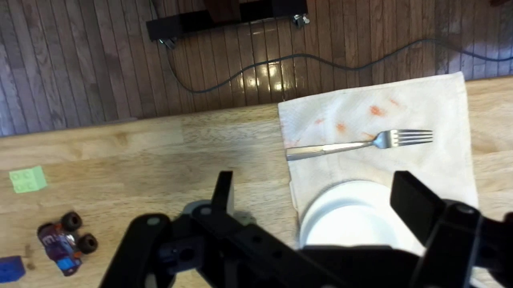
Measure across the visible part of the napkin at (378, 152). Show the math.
True size ≈ 27.3 cm
Edge pixels: (288, 165), (470, 139)
Size in the image = sqrt((470 - 288)^2 + (165 - 139)^2) = 184 px
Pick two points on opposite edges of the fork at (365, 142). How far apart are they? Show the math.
True size ≈ 21.5 cm
Edge pixels: (286, 153), (432, 133)
Size in the image = sqrt((432 - 286)^2 + (153 - 133)^2) = 147 px
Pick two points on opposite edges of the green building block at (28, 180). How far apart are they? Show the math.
True size ≈ 3.2 cm
Edge pixels: (26, 168), (30, 191)
Size in the image = sqrt((30 - 26)^2 + (191 - 168)^2) = 23 px
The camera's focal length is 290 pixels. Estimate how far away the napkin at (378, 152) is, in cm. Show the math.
Depth = focal length * true size / size in the image = 290 * 27.3 / 184 = 43.0 cm
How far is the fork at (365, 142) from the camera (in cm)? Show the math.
Depth = focal length * true size / size in the image = 290 * 21.5 / 147 = 42.4 cm
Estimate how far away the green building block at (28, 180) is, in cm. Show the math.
Depth = focal length * true size / size in the image = 290 * 3.2 / 23 = 40.3 cm
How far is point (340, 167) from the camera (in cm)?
43.3
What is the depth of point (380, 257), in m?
0.092
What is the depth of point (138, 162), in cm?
43.3
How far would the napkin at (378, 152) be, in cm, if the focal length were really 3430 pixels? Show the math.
Depth = focal length * true size / size in the image = 3430 * 27.3 / 184 = 508.9 cm
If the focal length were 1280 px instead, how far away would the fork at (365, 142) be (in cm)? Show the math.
Depth = focal length * true size / size in the image = 1280 * 21.5 / 147 = 187.2 cm
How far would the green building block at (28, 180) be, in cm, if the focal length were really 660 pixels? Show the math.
Depth = focal length * true size / size in the image = 660 * 3.2 / 23 = 91.8 cm
